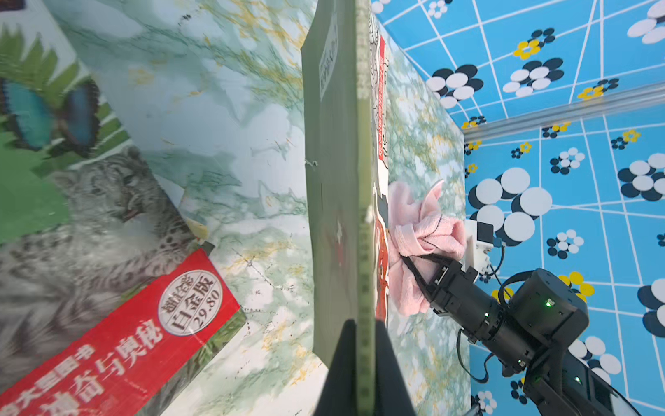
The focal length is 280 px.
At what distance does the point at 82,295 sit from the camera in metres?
0.149

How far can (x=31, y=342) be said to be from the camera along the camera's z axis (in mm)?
137

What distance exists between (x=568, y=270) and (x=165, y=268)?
853 millimetres

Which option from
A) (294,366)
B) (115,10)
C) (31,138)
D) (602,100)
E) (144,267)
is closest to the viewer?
(31,138)

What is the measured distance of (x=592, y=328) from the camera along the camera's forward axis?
617mm

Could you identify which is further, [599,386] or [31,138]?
[599,386]

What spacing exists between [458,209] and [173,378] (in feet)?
2.466

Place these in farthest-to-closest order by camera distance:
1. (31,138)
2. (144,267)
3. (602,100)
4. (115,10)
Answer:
(602,100)
(115,10)
(144,267)
(31,138)

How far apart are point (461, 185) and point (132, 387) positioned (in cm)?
83.6

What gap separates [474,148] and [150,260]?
934 mm

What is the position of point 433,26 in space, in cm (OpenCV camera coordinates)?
(22.0, -36.7, 54.6)

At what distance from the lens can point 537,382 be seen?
321mm

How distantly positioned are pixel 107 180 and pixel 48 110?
37 mm

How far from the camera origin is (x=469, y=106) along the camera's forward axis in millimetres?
776

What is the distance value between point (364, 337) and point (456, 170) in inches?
32.12

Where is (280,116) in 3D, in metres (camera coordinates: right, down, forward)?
(-0.059, -0.102, 0.324)

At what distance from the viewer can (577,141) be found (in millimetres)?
686

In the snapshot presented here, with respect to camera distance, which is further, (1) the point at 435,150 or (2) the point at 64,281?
(1) the point at 435,150

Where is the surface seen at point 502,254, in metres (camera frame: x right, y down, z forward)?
(0.487, 0.122, 0.760)

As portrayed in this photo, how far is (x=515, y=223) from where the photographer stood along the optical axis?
0.755 m

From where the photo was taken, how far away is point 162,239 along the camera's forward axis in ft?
0.565

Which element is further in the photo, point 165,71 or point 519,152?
point 519,152

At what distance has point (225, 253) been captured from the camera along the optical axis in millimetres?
271
